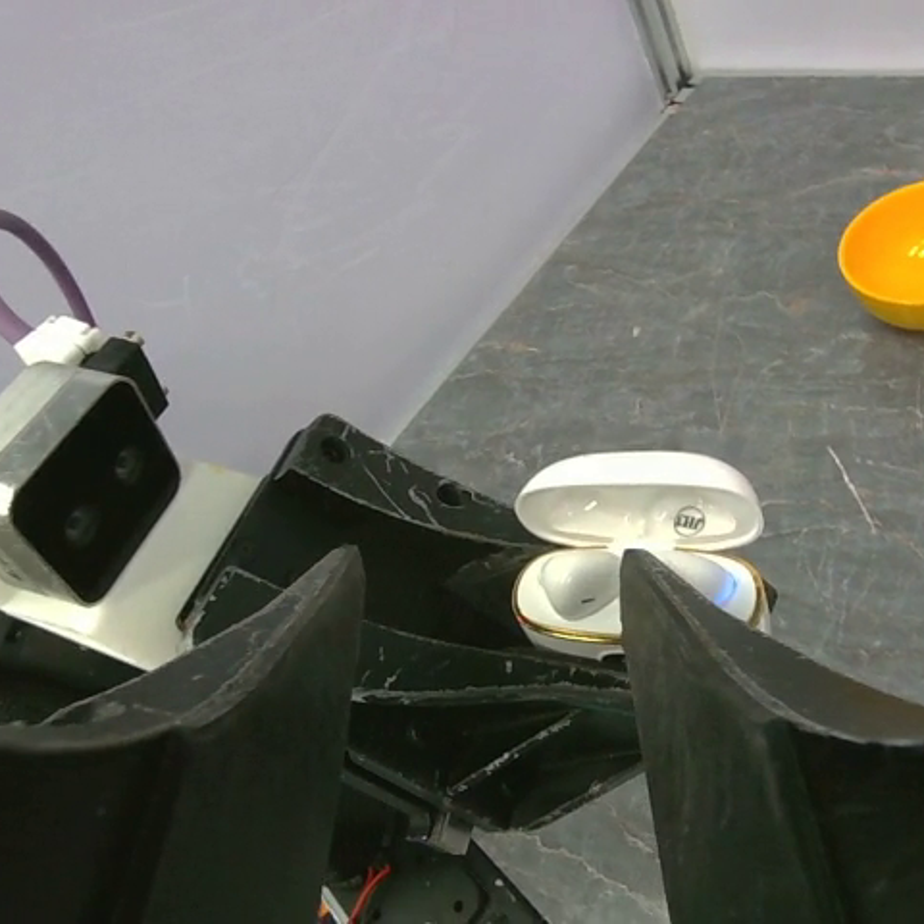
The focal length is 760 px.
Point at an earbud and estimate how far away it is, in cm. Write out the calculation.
Pixel: (576, 578)
Edges: (579, 551), (579, 618)
Apparent span = 618 - 551 = 67 px
Physical span ≈ 1.5 cm
Depth = focal length · physical span / apparent span = 760 · 1.5 / 67 = 17.0 cm
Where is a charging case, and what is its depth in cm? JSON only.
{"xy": [674, 505], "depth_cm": 15.6}
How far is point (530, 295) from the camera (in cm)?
72.8
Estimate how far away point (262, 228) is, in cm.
62.6
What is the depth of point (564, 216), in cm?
78.4
